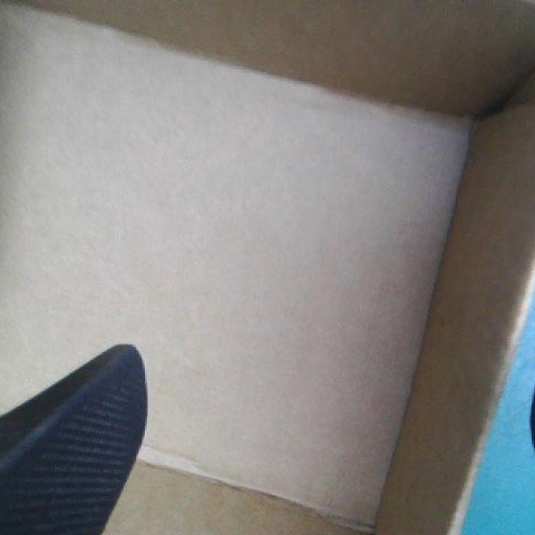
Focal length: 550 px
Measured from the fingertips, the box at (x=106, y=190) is 0.171 m away.
